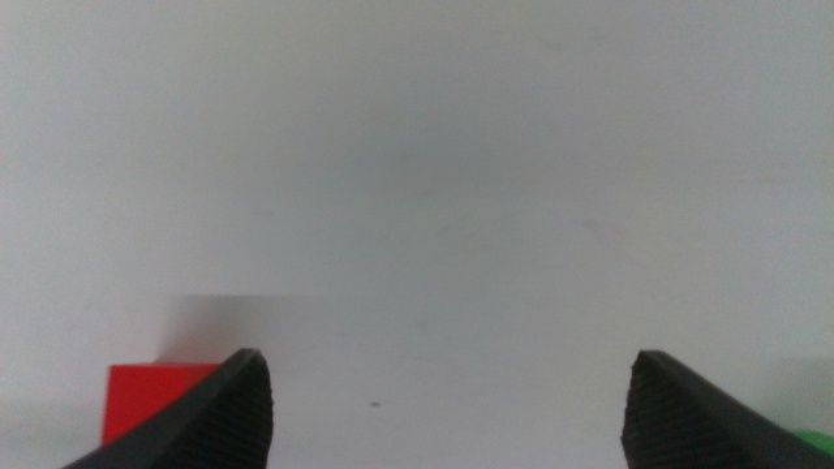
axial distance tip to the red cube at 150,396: 0.19 metres
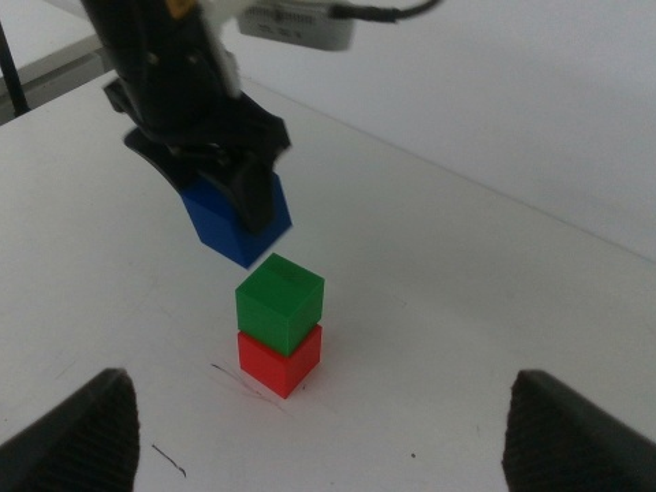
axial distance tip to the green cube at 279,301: 0.31 metres
